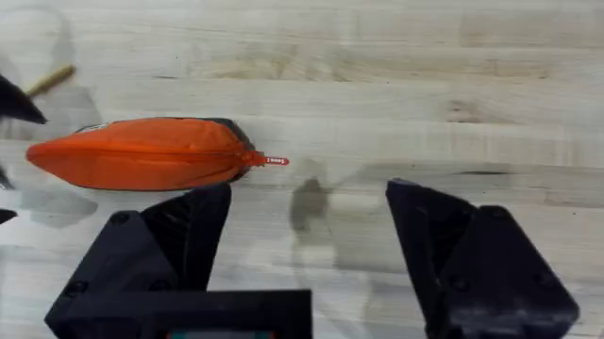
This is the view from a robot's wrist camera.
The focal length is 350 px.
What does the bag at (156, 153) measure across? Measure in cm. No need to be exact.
8 centimetres

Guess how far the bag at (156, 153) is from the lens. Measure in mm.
340 millimetres

